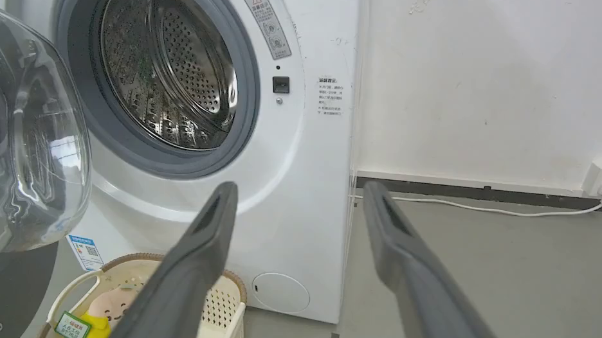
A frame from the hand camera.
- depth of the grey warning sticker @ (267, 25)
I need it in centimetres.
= 38.1
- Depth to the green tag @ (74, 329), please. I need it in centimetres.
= 47.3
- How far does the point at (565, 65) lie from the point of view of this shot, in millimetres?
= 766
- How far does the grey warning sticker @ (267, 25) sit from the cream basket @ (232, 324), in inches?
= 16.1
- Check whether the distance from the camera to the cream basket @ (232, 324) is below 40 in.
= Yep.
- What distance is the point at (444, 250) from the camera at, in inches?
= 31.6
